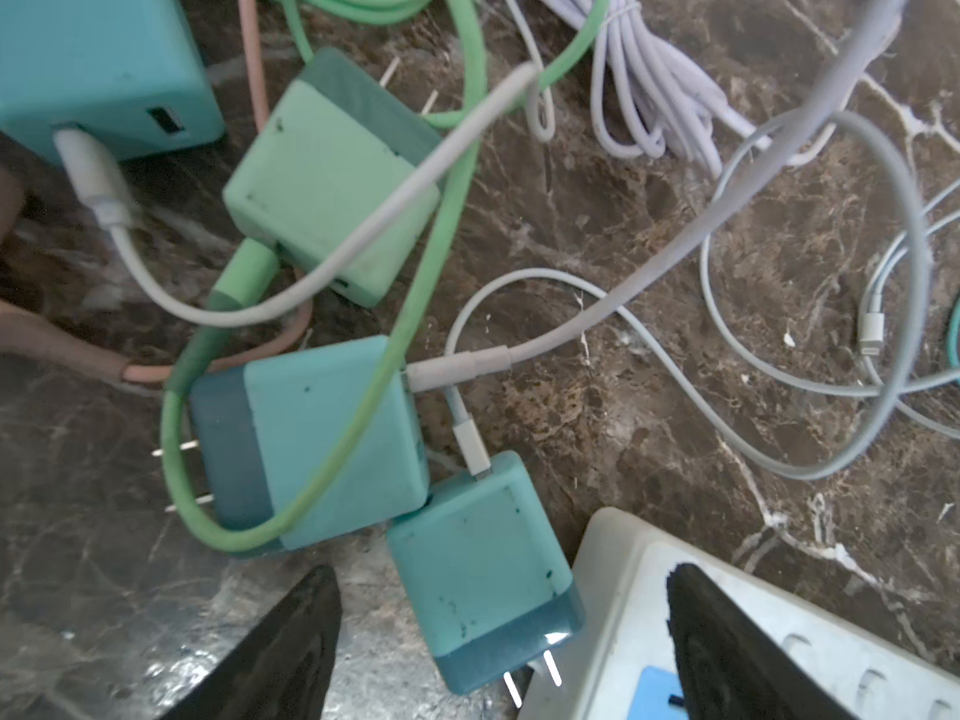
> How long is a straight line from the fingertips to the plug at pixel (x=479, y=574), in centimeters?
Roughly 1 centimeter
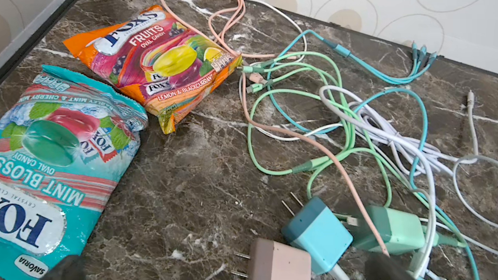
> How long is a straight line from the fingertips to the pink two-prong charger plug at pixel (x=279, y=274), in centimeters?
Roughly 14 centimeters
